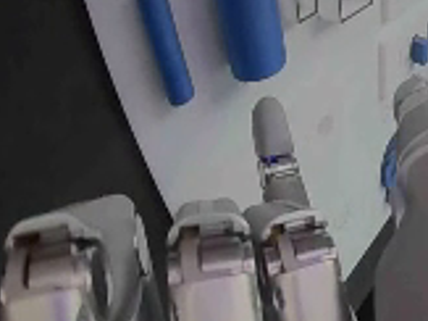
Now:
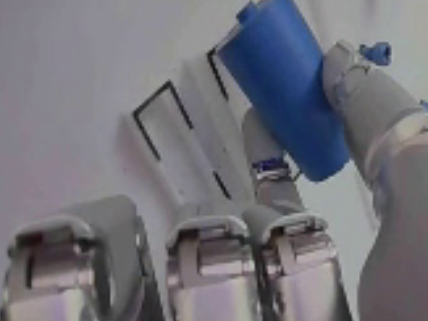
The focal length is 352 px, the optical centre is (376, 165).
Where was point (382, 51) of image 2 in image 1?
out of view
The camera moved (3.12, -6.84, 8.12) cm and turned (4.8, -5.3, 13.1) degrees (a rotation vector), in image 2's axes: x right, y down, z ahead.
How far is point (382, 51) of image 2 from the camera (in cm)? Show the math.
Match in image 1: out of view, so can't triangulate
Depth by eye ~ 22.1 cm
